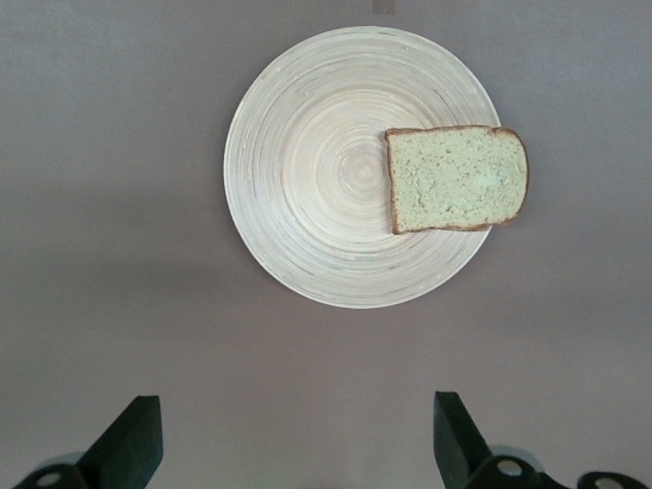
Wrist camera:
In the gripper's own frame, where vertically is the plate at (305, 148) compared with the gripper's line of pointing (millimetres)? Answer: A correction of 120 millimetres up.
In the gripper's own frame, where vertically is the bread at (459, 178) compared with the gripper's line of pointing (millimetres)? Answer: A correction of 86 millimetres up.
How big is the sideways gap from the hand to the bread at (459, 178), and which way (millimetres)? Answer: 146 millimetres right to line up with the bread at (459, 178).
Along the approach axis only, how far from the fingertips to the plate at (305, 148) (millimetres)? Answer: Approx. 363 millimetres.
